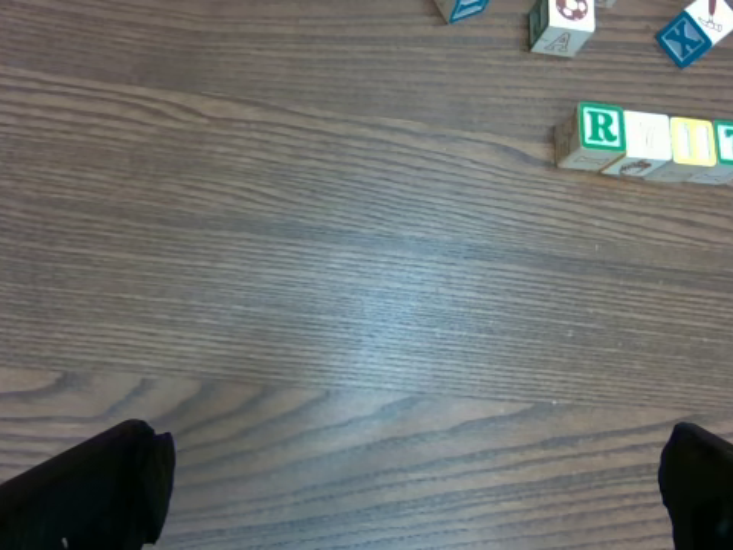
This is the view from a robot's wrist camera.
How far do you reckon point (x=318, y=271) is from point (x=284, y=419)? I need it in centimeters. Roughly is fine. 8 centimeters
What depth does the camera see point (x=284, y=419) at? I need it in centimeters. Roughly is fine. 27 centimeters
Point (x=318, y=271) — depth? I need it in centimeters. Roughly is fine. 28 centimeters
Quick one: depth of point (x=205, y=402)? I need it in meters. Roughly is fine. 0.26 meters
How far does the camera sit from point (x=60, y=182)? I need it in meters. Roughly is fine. 0.28 meters
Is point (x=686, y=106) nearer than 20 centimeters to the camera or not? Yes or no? no
